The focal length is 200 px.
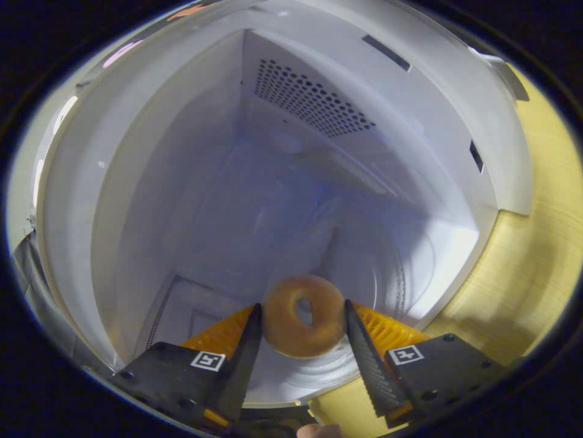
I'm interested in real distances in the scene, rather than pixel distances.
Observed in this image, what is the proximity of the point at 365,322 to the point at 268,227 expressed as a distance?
0.19 metres

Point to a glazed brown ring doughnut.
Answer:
[298, 316]

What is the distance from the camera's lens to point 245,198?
24.8 cm

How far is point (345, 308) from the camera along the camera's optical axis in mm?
122

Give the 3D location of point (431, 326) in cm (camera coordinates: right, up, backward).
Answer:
(12.7, -11.1, -11.7)

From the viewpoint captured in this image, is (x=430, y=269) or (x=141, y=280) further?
(x=141, y=280)

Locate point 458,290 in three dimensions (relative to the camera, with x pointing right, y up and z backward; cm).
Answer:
(14.4, -7.0, -11.2)

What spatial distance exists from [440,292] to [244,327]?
0.14 meters

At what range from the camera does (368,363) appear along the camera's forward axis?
0.06 m

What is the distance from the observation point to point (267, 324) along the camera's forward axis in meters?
0.12

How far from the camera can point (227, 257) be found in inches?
9.98

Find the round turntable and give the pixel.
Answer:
(395, 274)

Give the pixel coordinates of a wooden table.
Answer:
(542, 243)

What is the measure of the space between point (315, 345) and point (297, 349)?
0.039 feet

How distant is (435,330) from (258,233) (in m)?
0.24

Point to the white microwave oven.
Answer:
[286, 152]

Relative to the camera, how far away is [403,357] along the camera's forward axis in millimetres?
50

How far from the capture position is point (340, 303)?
0.406 ft

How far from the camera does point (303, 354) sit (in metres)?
0.10
